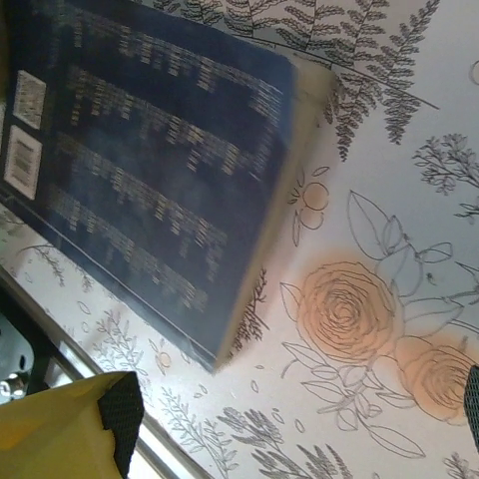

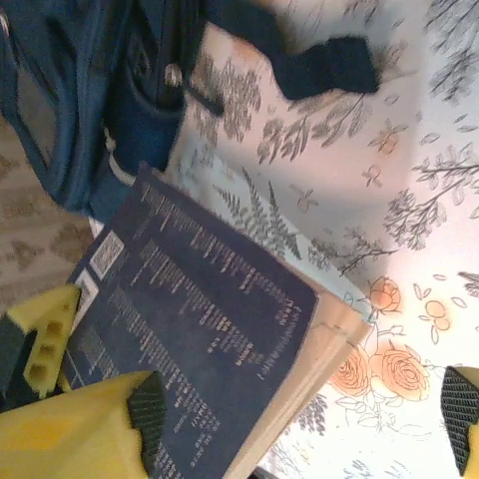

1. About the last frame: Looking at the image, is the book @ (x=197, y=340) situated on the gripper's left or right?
left
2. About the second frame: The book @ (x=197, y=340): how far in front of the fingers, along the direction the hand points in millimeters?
71
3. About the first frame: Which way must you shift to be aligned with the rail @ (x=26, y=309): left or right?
left
